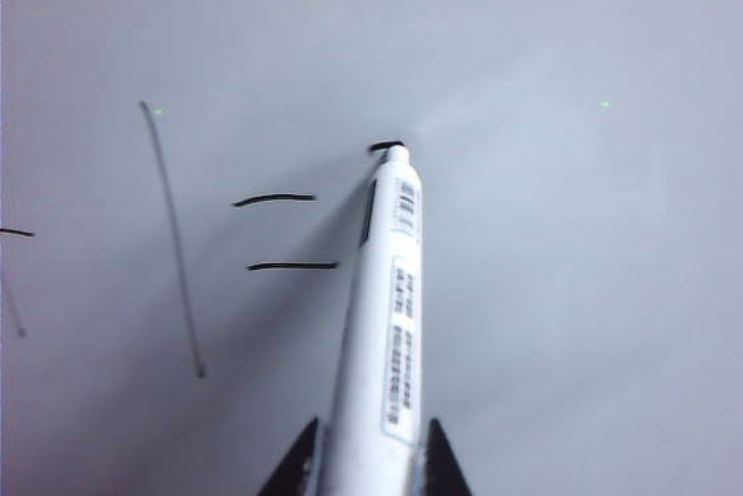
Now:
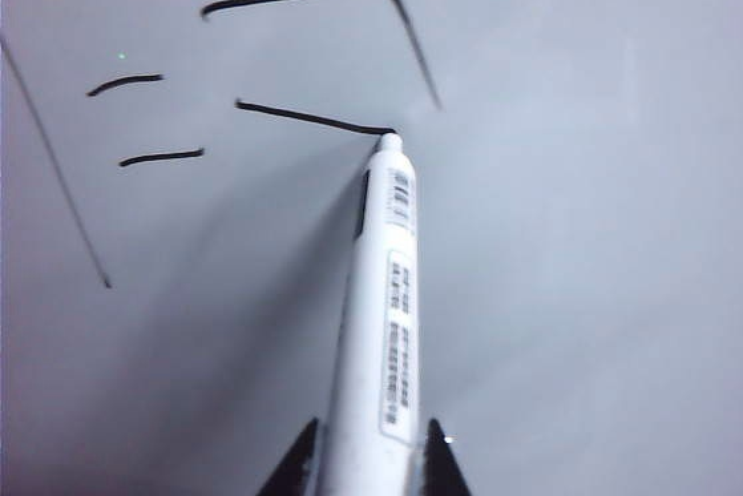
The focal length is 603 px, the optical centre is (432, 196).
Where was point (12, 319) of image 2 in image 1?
[90, 398]
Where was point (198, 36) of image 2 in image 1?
[358, 166]
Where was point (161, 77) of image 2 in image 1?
[312, 197]
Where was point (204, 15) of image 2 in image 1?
[368, 149]
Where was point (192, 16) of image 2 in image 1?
[356, 149]
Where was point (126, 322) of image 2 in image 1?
[214, 411]
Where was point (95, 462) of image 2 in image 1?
out of view
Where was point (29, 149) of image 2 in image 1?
[159, 246]
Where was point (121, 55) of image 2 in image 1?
[278, 174]
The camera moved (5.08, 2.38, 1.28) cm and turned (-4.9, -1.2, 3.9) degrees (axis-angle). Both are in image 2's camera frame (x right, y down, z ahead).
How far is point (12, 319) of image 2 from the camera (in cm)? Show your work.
Match in image 1: (90, 398)
Lens distortion: small
Corrected for the turn = (90, 398) rotated by (4.9, 1.2, -3.9) degrees = (127, 362)
Shift in x = 127 - 12 = 115 px
Pixels from centre = 127 - 432 = -305 px
Depth = (focal length × move right - pixels from centre × move ahead) / shift = (603 × 5.08 - (-305) × 1.28) / 115 = (3063.24 - (-390.4)) / 115 = 3453.64 / 115 = 30.0 cm
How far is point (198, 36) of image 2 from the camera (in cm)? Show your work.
Match in image 1: (358, 166)
Lens distortion: small
Corrected for the turn = (358, 166) rotated by (4.9, 1.2, -3.9) degrees = (367, 119)
Shift in x = 367 - 198 = 169 px
Pixels from centre = 367 - 432 = -65 px
Depth = (focal length × move right - pixels from centre × move ahead) / shift = (603 × 5.08 - (-65) × 1.28) / 169 = (3063.24 - (-83.2)) / 169 = 3146.44 / 169 = 18.6 cm
